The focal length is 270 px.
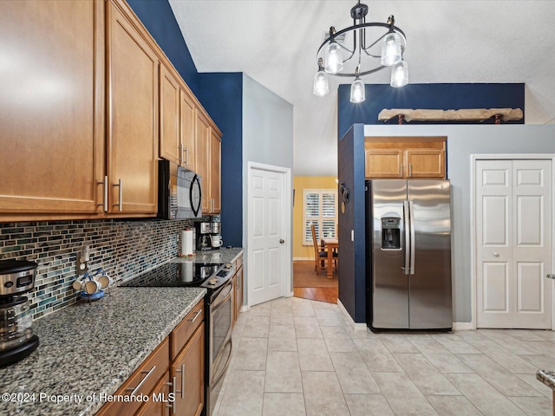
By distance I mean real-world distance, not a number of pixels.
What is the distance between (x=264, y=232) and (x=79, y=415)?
346 cm

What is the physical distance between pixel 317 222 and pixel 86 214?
7.53 metres

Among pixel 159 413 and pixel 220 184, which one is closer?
pixel 159 413

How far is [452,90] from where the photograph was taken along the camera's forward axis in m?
3.90

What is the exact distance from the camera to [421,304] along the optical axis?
3.01 metres

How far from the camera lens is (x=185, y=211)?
6.54ft

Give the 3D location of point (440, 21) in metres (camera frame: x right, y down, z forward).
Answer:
(1.77, -2.03, 2.89)

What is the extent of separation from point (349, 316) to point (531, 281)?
2102mm

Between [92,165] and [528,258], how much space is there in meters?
4.21

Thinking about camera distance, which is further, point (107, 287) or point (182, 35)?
point (182, 35)

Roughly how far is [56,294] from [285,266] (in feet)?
10.8

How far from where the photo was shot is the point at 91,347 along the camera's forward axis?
0.95 meters

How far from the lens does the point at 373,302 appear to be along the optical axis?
303 cm

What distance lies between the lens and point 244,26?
3.01 metres

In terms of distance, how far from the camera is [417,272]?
118 inches

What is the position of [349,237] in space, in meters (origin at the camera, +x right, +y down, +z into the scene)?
(0.91, 0.37, 3.39)

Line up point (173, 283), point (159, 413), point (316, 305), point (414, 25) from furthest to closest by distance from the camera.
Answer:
point (316, 305)
point (414, 25)
point (173, 283)
point (159, 413)

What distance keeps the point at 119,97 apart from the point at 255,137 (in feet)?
9.17

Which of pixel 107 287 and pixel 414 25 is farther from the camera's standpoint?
pixel 414 25

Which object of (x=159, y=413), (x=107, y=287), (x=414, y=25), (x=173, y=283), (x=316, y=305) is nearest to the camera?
(x=159, y=413)

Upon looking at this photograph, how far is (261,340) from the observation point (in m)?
2.86

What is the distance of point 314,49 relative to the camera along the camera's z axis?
10.9 feet

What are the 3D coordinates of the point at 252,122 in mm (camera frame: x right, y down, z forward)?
(-367, -1269, 3945)
